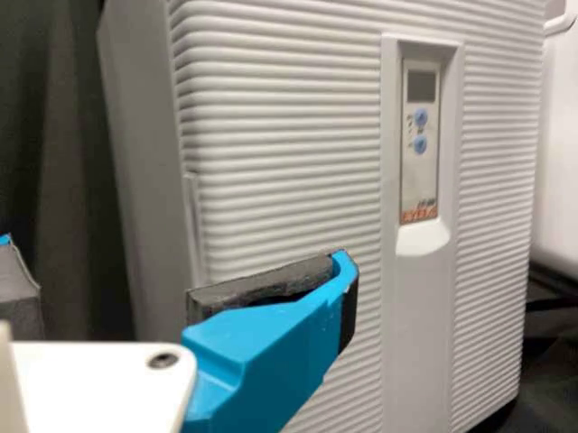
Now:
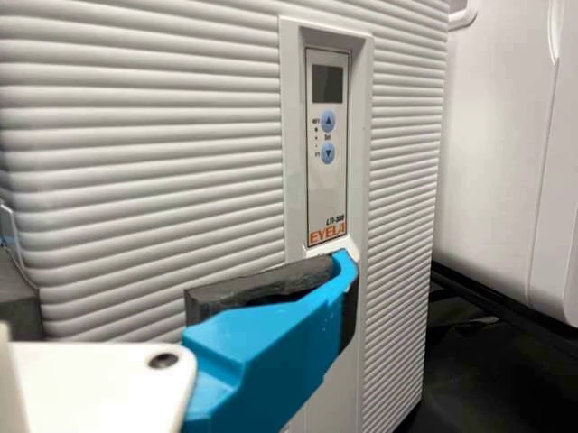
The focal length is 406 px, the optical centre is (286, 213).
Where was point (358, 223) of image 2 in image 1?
[448, 208]
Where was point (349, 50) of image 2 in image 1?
[442, 57]
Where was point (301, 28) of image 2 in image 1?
[399, 42]
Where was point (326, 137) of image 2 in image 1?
[419, 131]
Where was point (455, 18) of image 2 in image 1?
[553, 24]
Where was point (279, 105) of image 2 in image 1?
[379, 105]
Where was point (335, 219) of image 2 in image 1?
[426, 203]
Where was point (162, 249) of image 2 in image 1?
[284, 212]
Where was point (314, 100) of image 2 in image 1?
[409, 100]
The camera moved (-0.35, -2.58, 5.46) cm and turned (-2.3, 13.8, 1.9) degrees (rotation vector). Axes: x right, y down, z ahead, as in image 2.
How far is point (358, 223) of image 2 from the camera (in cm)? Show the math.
Match in image 1: (448, 208)
Lens distortion: small
Without the rotation = (448, 208) rotated by (2.3, -13.8, -1.9) degrees = (342, 189)
Disparity in y = 189 - 223 = -34 px
Pixels from centre = 189 - 213 = -24 px
Depth = (focal length · move down - pixels from centre · move ahead) / disparity = (406 · (-2.58) - (-24) · 5.46) / (-34) = (-1047.48 - (-131.04)) / (-34) = -916.44 / (-34) = 27.0 cm
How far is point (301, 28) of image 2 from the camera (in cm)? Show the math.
Match in image 1: (399, 42)
Lens distortion: small
Without the rotation = (399, 42) rotated by (2.3, -13.8, -1.9) degrees = (294, 27)
Disparity in x = 294 - 301 = -7 px, too small to triangulate
Depth by eye ≈ 21.8 cm
